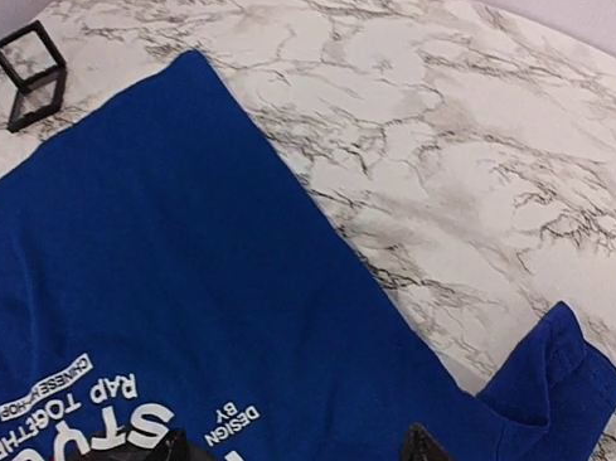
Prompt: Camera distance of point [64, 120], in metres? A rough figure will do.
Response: About 0.37 m.

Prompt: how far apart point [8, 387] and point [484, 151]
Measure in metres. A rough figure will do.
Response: About 0.39 m.

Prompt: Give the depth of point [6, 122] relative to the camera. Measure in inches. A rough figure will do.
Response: About 15 in.

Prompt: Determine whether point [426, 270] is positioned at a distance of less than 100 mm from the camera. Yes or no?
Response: No.

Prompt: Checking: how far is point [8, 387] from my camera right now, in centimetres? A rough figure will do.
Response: About 25 cm.

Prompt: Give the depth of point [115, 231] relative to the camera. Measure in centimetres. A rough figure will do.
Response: About 30 cm.

